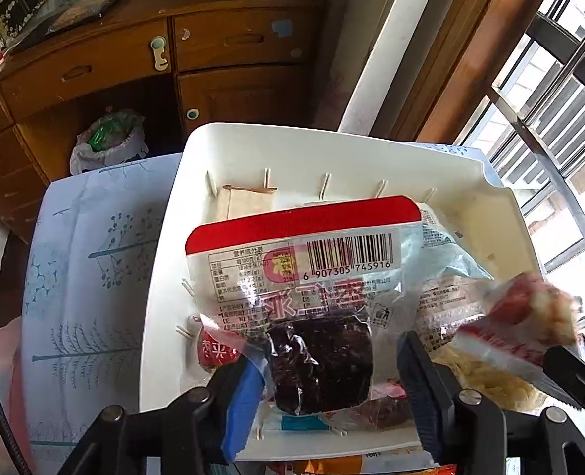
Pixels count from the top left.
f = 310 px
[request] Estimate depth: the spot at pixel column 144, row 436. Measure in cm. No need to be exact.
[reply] Approximately 6 cm.
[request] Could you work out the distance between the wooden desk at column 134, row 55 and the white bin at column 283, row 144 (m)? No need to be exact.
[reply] Approximately 0.56 m.
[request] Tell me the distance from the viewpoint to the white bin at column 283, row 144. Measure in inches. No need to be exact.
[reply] Approximately 10 in.
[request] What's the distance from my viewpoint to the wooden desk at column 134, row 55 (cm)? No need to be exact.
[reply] Approximately 54 cm.
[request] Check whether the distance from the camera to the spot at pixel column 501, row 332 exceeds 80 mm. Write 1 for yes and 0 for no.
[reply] 1
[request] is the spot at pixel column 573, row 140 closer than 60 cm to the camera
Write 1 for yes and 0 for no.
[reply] 1
